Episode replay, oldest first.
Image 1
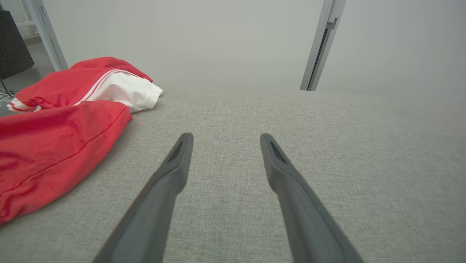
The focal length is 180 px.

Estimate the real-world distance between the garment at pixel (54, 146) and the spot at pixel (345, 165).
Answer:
31.4 cm
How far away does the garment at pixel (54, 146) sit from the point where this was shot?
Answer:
16.8 cm
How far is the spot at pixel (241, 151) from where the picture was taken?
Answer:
22.4 cm
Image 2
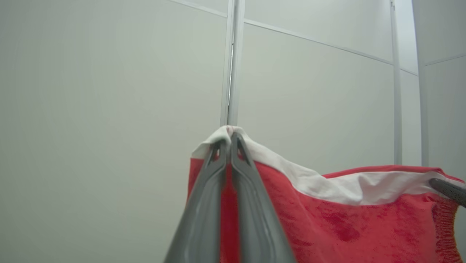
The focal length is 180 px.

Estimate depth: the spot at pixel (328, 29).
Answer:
84.6 cm
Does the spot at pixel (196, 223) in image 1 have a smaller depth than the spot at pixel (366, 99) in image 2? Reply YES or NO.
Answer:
YES
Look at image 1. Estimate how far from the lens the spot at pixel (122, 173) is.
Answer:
19.5 cm
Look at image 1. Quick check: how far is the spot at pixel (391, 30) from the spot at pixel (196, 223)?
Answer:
80.8 cm
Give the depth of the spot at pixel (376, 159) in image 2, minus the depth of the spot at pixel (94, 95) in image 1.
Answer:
68.0 cm
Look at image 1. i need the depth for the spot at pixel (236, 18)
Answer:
58.4 cm
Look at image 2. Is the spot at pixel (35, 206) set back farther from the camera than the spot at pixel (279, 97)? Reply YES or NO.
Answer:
NO
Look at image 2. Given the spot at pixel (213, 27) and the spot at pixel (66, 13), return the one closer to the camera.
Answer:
The spot at pixel (66, 13)
